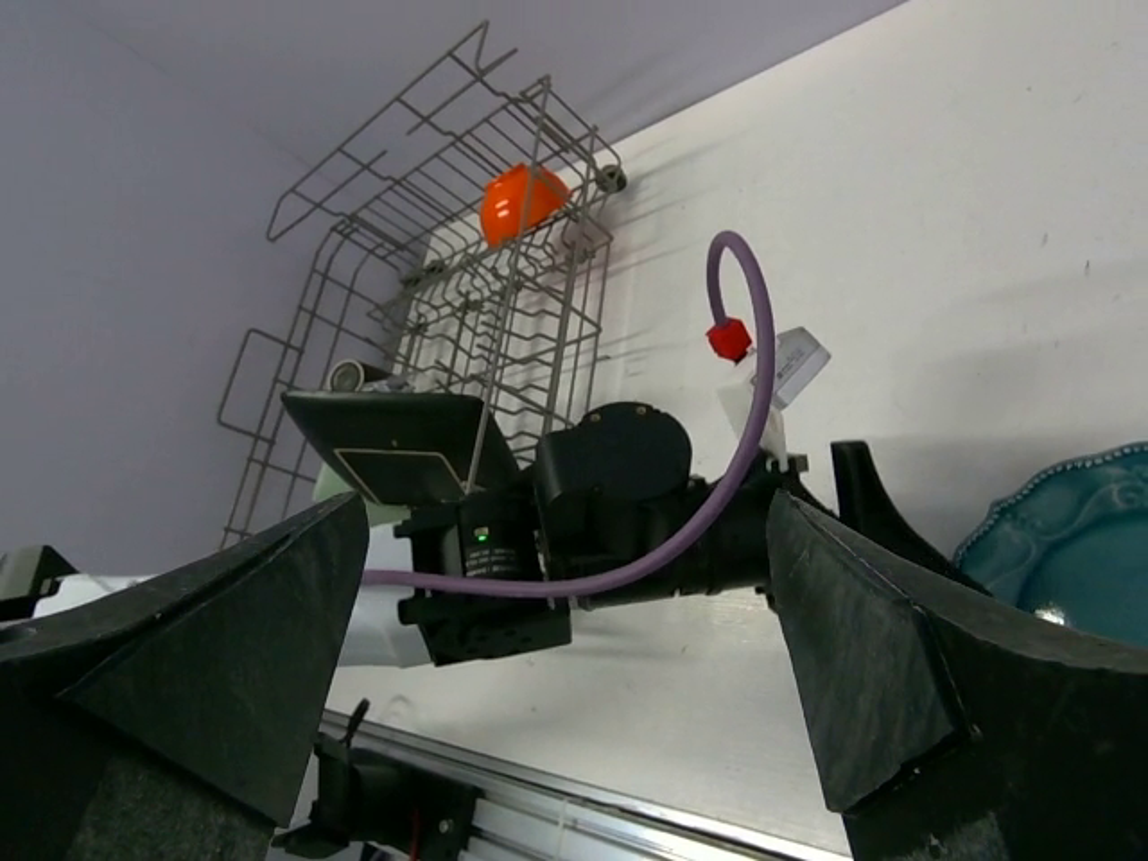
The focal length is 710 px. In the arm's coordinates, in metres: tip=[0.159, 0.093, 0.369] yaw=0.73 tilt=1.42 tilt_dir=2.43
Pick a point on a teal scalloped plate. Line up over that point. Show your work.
Teal scalloped plate: at (1059, 547)
Where the gripper would land: (1011, 700)
Error right in the image ≈ 0.047 m
Error up in the image ≈ 0.078 m
Image right, in the arm's axes = (cos(yaw), sin(yaw)) = (cos(0.73), sin(0.73)) = (0.745, 0.667)
Image up, in the arm's axes = (-sin(yaw), cos(yaw)) = (-0.667, 0.745)
Move = error right × image right + error up × image up = 0.047 × (0.745, 0.667) + 0.078 × (-0.667, 0.745) = (-0.017, 0.089) m
Target = tip + move = (0.159, 0.093) + (-0.017, 0.089) = (0.142, 0.182) m
Distance to move = √((-0.017)² + 0.089²) = 0.091 m
Lined up to begin with (within 0.02 m)? 0.091 ≥ 0.02, so no
